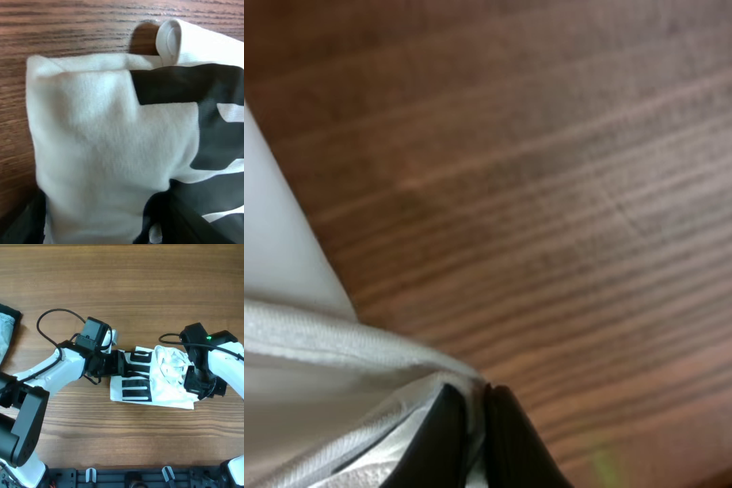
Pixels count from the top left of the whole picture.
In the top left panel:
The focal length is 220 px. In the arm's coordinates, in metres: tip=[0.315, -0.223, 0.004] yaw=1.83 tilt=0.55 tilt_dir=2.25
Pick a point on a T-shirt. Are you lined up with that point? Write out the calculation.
T-shirt: pixel (110, 129)
Spot straight below the gripper: (101, 200)
Gap right in the image ≈ -0.006 m (measured parallel to the ground, though from here the point appears right of the landing spot)
Gap up in the image ≈ 0.037 m
Image right, in the arm's axes = (cos(yaw), sin(yaw)) = (cos(1.83), sin(1.83)) = (-0.256, 0.967)
Image up, in the arm's axes = (-sin(yaw), cos(yaw)) = (-0.967, -0.256)
Move = gap right × image right + gap up × image up = -0.006 × (-0.256, 0.967) + 0.037 × (-0.967, -0.256) = (-0.034, -0.015) m
Target = tip + move = (0.315, -0.223) + (-0.034, -0.015) = (0.281, -0.238) m
Length of the move = √((-0.034)² + (-0.015)²) = 0.037 m
Lined up (within 0.02 m)? 0.037 ≥ 0.02, so no
